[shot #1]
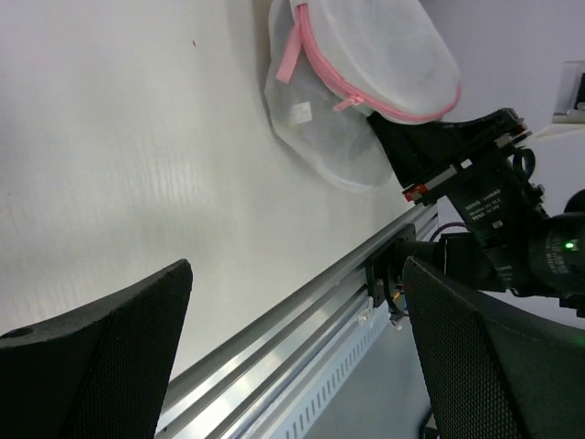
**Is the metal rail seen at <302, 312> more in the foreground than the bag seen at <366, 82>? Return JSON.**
{"estimate": false}

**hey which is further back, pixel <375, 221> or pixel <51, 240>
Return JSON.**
{"estimate": "pixel <375, 221>"}

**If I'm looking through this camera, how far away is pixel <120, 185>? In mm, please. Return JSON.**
{"estimate_mm": 194}

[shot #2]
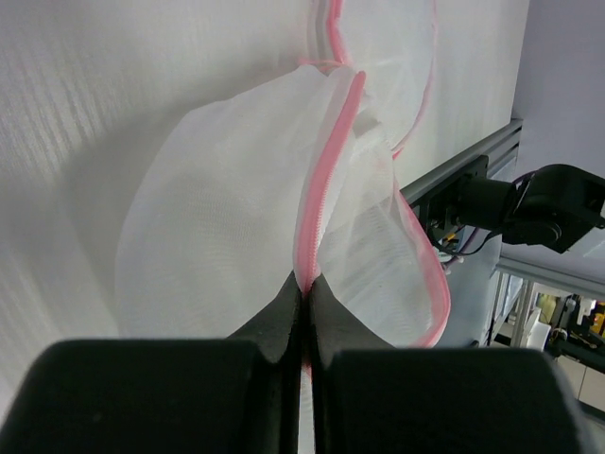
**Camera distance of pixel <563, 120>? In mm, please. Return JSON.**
{"estimate_mm": 629}

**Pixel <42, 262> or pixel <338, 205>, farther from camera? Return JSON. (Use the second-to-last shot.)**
{"estimate": "pixel <338, 205>"}

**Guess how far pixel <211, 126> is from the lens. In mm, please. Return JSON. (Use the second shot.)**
{"estimate_mm": 188}

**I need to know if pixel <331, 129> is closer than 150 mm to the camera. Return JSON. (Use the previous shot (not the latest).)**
{"estimate": false}

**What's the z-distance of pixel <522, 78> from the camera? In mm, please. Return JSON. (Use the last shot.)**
{"estimate_mm": 633}

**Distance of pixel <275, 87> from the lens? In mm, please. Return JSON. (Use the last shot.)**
{"estimate_mm": 212}

